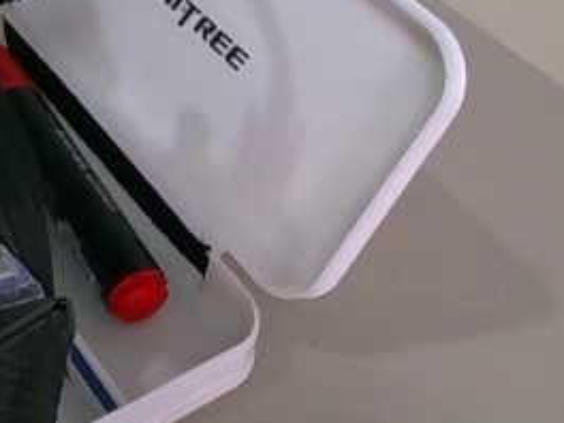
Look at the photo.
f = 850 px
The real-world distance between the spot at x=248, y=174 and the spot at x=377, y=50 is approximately 2.3 inches.
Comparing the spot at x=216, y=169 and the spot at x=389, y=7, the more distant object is the spot at x=216, y=169.
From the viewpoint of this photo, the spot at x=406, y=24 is 8.8 inches away.
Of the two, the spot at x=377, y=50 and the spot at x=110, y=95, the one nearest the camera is the spot at x=377, y=50.
